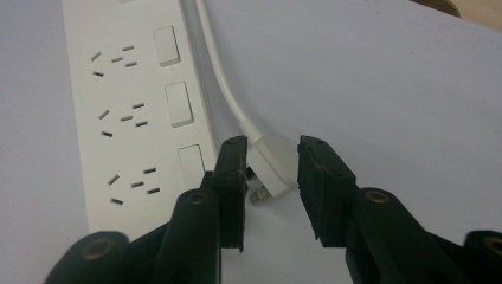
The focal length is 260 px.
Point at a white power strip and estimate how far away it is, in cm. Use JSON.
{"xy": [148, 150], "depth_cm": 16.1}
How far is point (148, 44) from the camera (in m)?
0.18
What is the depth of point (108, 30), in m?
0.18
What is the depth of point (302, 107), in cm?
18.6
